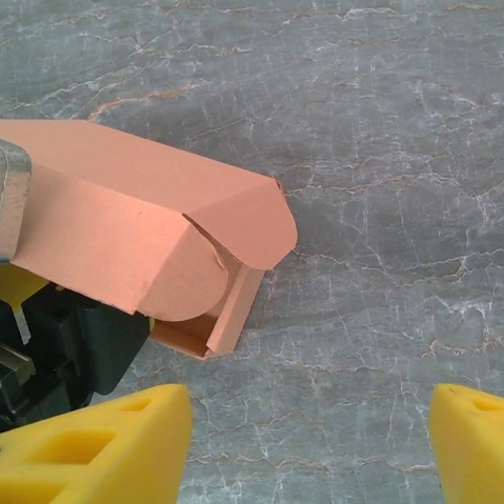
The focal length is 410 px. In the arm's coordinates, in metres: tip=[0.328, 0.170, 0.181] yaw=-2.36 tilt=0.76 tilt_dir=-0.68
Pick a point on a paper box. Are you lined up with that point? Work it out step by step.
Paper box: pixel (116, 236)
Where the gripper would land, going straight down: (339, 385)
Gap right in the picture ≈ -0.077 m
Gap up in the picture ≈ 0.056 m
Picture right, in the arm's axes = (cos(yaw), sin(yaw)) = (cos(-2.36), sin(-2.36)) = (-0.710, -0.704)
Picture up, in the arm's axes = (-sin(yaw), cos(yaw)) = (0.704, -0.710)
Move = gap right × picture right + gap up × picture up = -0.077 × (-0.710, -0.704) + 0.056 × (0.704, -0.710) = (0.094, 0.014) m
Goal = tip + move = (0.328, 0.170) + (0.094, 0.014) = (0.422, 0.184) m
Length of the move = √(0.094² + 0.014²) = 0.095 m
Lined up (within 0.02 m)? 0.095 ≥ 0.02, so no
